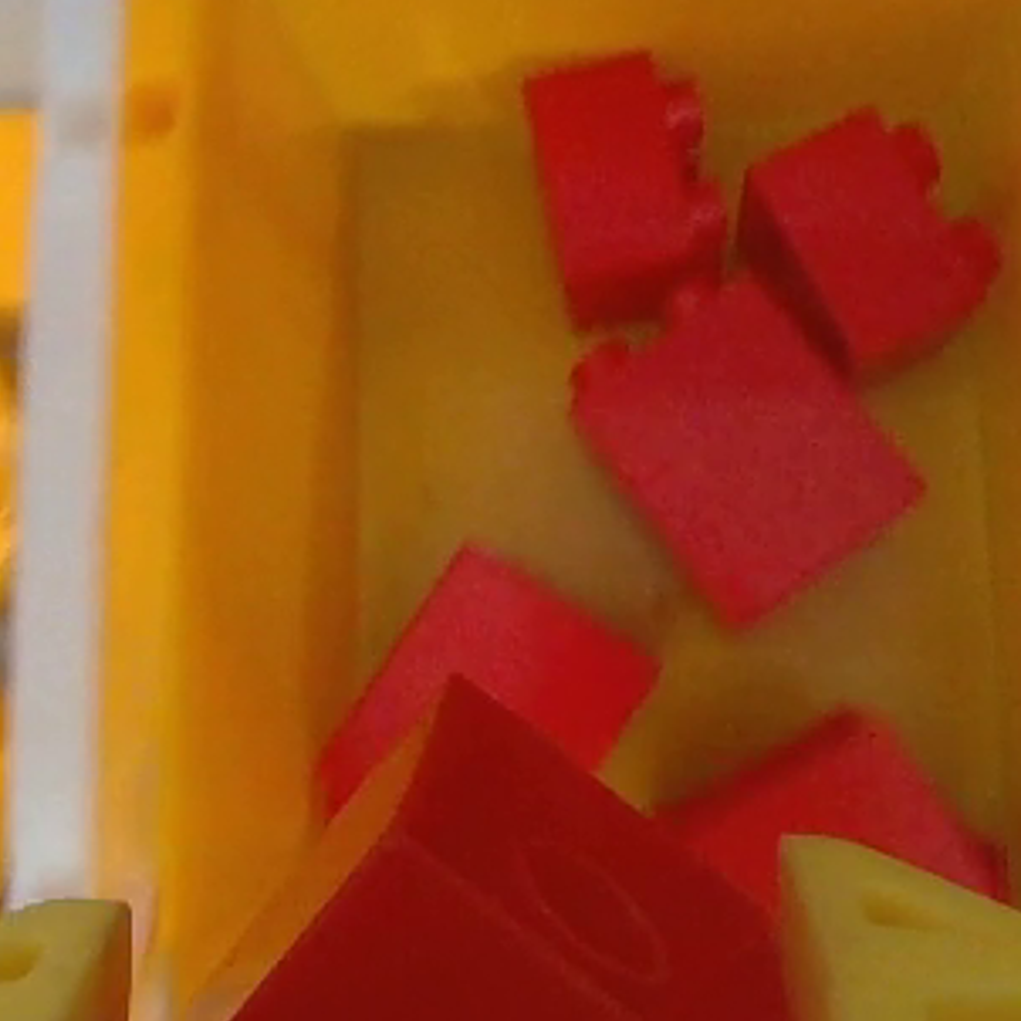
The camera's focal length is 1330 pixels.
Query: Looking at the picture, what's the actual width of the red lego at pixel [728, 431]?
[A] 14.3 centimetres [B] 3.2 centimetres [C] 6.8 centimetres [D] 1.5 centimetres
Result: B
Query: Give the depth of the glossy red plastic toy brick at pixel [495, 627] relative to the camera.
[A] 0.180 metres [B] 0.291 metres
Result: A
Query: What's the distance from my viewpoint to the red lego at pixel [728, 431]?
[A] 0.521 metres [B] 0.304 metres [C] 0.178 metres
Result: C
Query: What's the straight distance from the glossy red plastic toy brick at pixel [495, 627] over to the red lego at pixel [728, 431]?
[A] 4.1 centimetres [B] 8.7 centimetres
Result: A
